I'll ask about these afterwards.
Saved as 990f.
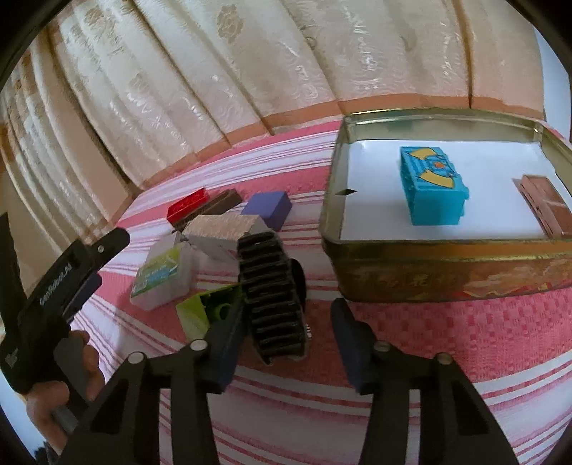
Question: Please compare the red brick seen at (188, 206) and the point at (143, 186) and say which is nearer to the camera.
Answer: the red brick seen at (188, 206)

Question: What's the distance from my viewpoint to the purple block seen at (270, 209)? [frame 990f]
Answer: 19.4 cm

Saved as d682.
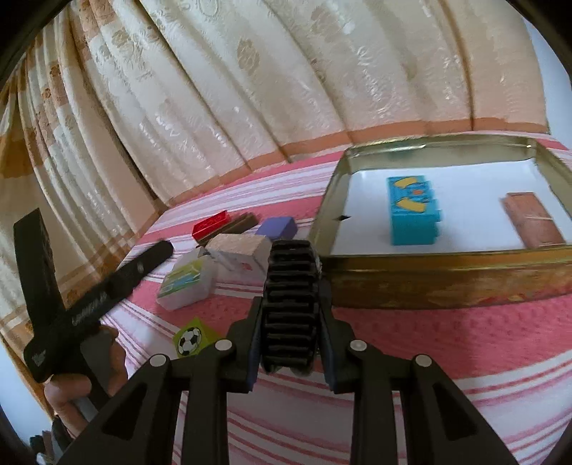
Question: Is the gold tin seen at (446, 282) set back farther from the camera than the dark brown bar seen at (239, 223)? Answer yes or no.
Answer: no

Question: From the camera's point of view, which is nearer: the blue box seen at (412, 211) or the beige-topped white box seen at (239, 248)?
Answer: the blue box

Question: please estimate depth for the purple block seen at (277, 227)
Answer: 24.6 cm

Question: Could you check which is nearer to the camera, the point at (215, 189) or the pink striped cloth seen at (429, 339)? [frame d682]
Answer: the pink striped cloth seen at (429, 339)

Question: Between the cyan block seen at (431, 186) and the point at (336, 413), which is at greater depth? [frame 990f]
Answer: the cyan block seen at (431, 186)

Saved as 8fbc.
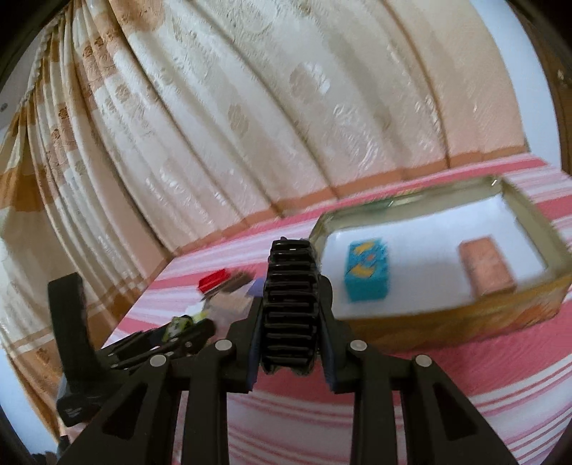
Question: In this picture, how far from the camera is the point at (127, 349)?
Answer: 15.5 cm

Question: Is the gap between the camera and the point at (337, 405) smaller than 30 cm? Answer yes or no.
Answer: yes

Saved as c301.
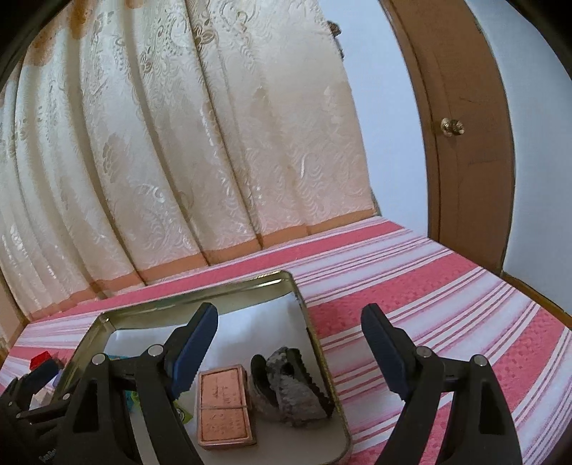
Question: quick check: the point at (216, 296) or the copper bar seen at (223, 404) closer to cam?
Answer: the copper bar seen at (223, 404)

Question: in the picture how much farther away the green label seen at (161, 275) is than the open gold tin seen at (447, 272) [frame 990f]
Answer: 9.4 cm

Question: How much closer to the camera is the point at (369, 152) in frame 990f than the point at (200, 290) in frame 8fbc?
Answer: 16.7 cm

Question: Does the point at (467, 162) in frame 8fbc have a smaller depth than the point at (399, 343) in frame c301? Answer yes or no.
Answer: no

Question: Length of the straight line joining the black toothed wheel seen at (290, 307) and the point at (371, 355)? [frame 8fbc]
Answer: 4.2 cm

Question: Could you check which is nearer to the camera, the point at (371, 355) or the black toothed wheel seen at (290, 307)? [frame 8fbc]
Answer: the point at (371, 355)

